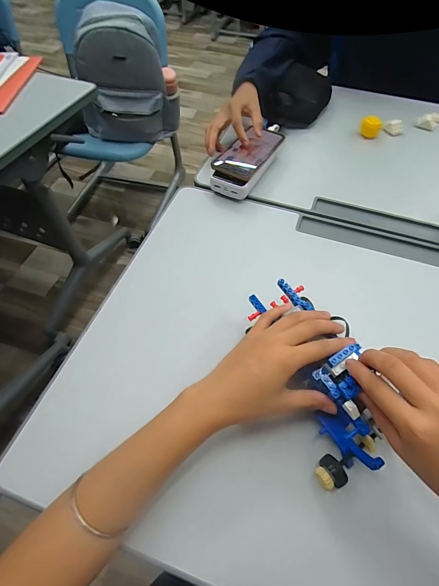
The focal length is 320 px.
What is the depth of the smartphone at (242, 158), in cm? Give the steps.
Edges: (270, 130), (224, 177)
Real span across the view: about 11.9 cm
Span in the image = sqrt((270 - 224)^2 + (177 - 130)^2) = 66 px
Depth = focal length * real span / span in the image = 320 * 11.9 / 66 = 57.7 cm
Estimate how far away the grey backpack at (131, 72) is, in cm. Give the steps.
Edges: (106, 0), (140, 143)
Real span across the view: about 44.8 cm
Span in the image = sqrt((140 - 106)^2 + (143 - 0)^2) = 147 px
Depth = focal length * real span / span in the image = 320 * 44.8 / 147 = 97.5 cm
